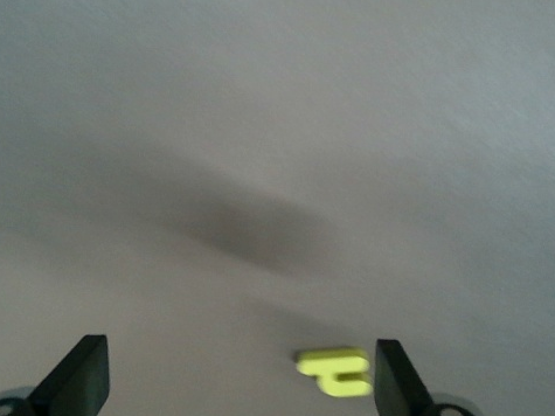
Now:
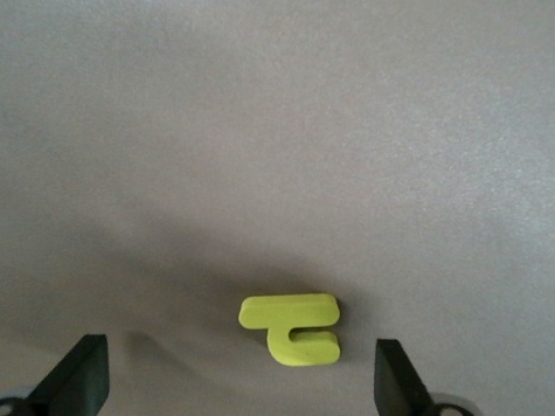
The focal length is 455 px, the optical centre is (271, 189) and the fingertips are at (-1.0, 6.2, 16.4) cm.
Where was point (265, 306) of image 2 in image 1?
[315, 358]
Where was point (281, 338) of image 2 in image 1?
[328, 379]
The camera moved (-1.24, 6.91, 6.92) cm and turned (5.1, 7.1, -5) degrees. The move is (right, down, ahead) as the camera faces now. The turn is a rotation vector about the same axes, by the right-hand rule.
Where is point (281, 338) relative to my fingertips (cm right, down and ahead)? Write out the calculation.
Same point in image 1: (328, 379)
Lens distortion: small
Without the rotation = (328, 379) rotated by (-5.1, -7.1, 5) degrees = (253, 429)
Parallax in y = 429 - 338 = 91 px
Pixels from centre = 429 - 189 = 240 px
Depth = (focal length * move down - pixels from centre * move ahead) / parallax = (455 * 6.91 - 240 * 6.92) / 91 = (3144.05 - 1660.8) / 91 = 1483.25 / 91 = 16.3 cm
Right of the camera = (x - centre x) * depth / focal length = (281 - 271) * 16.3 / 455 = 0.4 cm
Down from the camera = (y - centre y) * depth / focal length = (338 - 189) * 16.3 / 455 = 5.3 cm
From the fingertips = (right, down, depth) - fingertips = (0.4, 5.3, 16.3) - (-1.0, 6.2, 16.4) = (1.4, -0.9, -0.1) cm
If I closed now, would that point be between the fingertips? yes
